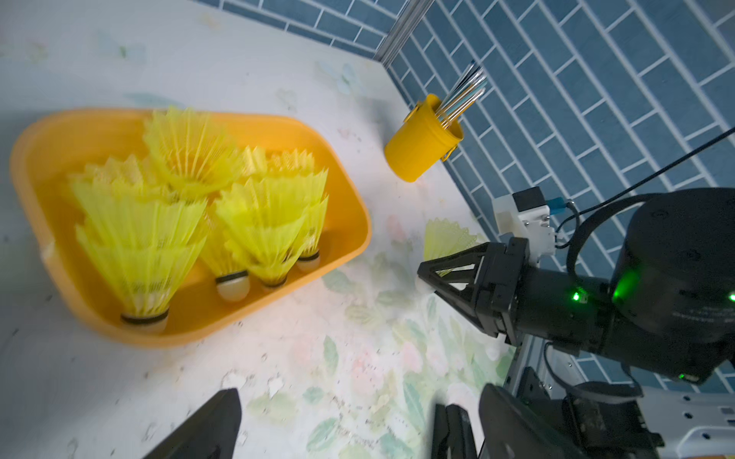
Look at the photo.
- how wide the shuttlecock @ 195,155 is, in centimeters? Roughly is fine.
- 6 centimeters
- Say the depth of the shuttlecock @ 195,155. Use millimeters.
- 212 millimeters
